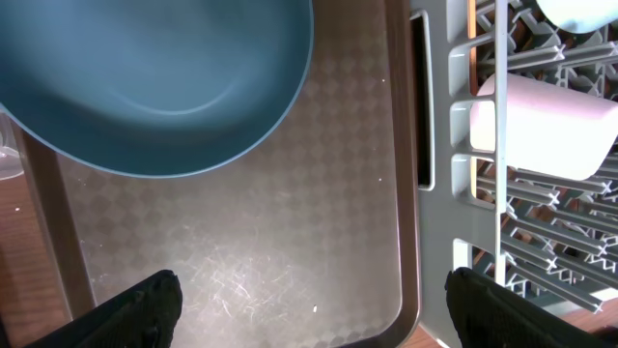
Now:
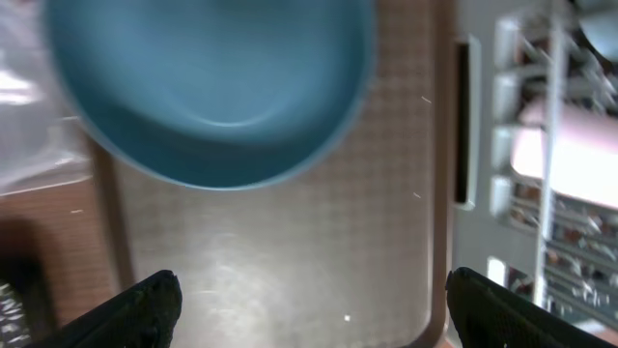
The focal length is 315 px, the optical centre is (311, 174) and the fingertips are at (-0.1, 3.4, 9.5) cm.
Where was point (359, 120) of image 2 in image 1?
[314, 103]
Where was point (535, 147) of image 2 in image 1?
[490, 123]
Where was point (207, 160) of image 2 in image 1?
[149, 148]
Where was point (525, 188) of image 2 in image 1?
[481, 163]
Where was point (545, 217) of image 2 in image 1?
[501, 192]
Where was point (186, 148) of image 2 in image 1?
[129, 136]
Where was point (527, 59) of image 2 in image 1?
[481, 30]
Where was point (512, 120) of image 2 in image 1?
[469, 96]
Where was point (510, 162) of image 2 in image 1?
[468, 139]
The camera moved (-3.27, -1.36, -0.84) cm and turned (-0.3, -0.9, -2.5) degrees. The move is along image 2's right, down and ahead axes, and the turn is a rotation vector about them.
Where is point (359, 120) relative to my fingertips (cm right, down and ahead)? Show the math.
Match in image 1: (314, 103)
Lens distortion: small
Corrected for the turn = (314, 103) rotated by (0.3, 0.9, 2.5) degrees = (322, 102)
Parallax in x = 322 − 359 = -37 px
Pixels from centre = 322 − 311 = 11 px
Depth = (focal length × move right − pixels from centre × move ahead) ÷ parallax = (315 × (-3.27) − 11 × (-0.84)) ÷ (-37) = (-1030.05 − (-9.24)) ÷ (-37) = -1020.81 ÷ (-37) = 27.6 cm
Right of the camera = (x − centre x) × depth ÷ focal length = (359 − 311) × 27.6 ÷ 315 = 4.2 cm
Down from the camera = (y − centre y) × depth ÷ focal length = (120 − 174) × 27.6 ÷ 315 = -4.7 cm
Offset = (right, down, depth) − fingertips = (4.2, -4.7, 27.6) − (-0.1, 3.4, 9.5) = (4.3, -8.1, 18.1) cm
Would closing now pinch that exact spot? no
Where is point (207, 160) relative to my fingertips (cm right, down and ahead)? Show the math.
Match in image 1: (149, 148)
Lens distortion: small
Corrected for the turn = (149, 148) rotated by (0.3, 0.9, 2.5) degrees = (156, 140)
Parallax in x = 156 − 207 = -51 px
Pixels from centre = 156 − 311 = -155 px
Depth = (focal length × move right − pixels from centre × move ahead) ÷ parallax = (315 × (-3.27) − (-155) × (-0.84)) ÷ (-51) = (-1030.05 − 130.2) ÷ (-51) = -1160.25 ÷ (-51) = 22.8 cm
Right of the camera = (x − centre x) × depth ÷ focal length = (207 − 311) × 22.8 ÷ 315 = -7.5 cm
Down from the camera = (y − centre y) × depth ÷ focal length = (160 − 174) × 22.8 ÷ 315 = -1.0 cm
Offset = (right, down, depth) − fingertips = (-7.5, -1.0, 22.8) − (-0.1, 3.4, 9.5) = (-7.4, -4.4, 13.3) cm
Would closing now pinch that exact spot? no
